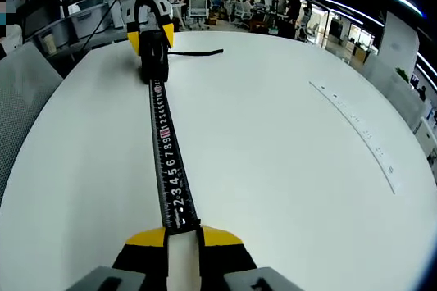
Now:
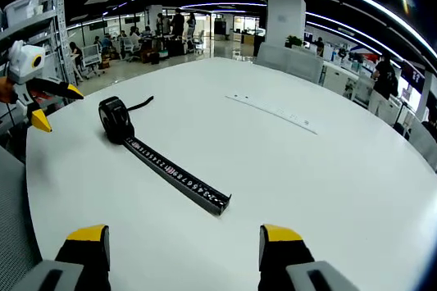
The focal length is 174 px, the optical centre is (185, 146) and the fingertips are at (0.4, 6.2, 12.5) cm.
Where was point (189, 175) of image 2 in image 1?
[177, 146]
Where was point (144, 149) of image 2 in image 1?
[161, 96]
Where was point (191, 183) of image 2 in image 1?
[169, 156]
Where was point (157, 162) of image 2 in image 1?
[160, 116]
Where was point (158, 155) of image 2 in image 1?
[167, 109]
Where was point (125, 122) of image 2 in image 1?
[158, 59]
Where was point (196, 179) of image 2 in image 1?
[179, 154]
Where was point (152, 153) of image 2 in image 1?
[163, 104]
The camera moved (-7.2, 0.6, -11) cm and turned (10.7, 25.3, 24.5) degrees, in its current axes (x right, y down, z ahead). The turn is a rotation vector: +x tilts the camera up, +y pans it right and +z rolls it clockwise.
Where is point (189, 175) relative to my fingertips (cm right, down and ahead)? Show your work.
In image 1: (177, 146)
Lens distortion: small
With the camera's turn undone = (177, 146) rotated by (-10.7, -25.3, -24.5) degrees = (103, 202)
Disparity in x = 103 - 189 = -86 px
Pixels from centre = 103 - 185 = -82 px
Depth = (focal length × move right - pixels from centre × move ahead) / disparity = (174 × (-7.2) - (-82) × (-11)) / (-86) = (-1252.8 - 902) / (-86) = -2154.8 / (-86) = 25.1 cm
Right of the camera = (x - centre x) × depth / focal length = (189 - 185) × 25.1 / 174 = 0.6 cm
Down from the camera = (y - centre y) × depth / focal length = (175 - 146) × 25.1 / 174 = 4.2 cm
Offset = (right, down, depth) - fingertips = (0.6, 4.2, 25.1) - (0.4, 6.2, 12.5) = (0.2, -2.0, 12.6) cm
Between the fingers? no
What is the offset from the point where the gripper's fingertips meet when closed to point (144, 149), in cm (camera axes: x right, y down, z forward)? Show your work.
In image 1: (161, 96)
Lens distortion: small
With the camera's turn undone = (161, 96) rotated by (-10.7, -25.3, -24.5) degrees = (60, 158)
Disparity in x = 60 - 144 = -84 px
Pixels from centre = 60 - 185 = -125 px
Depth = (focal length × move right - pixels from centre × move ahead) / disparity = (174 × (-7.2) - (-125) × (-11)) / (-84) = (-1252.8 - 1375) / (-84) = -2627.8 / (-84) = 31.3 cm
Right of the camera = (x - centre x) × depth / focal length = (144 - 185) × 31.3 / 174 = -7.4 cm
Down from the camera = (y - centre y) × depth / focal length = (149 - 146) × 31.3 / 174 = 0.5 cm
Offset = (right, down, depth) - fingertips = (-7.4, 0.5, 31.3) - (0.4, 6.2, 12.5) = (-7.8, -5.7, 18.8) cm
Between the fingers? no
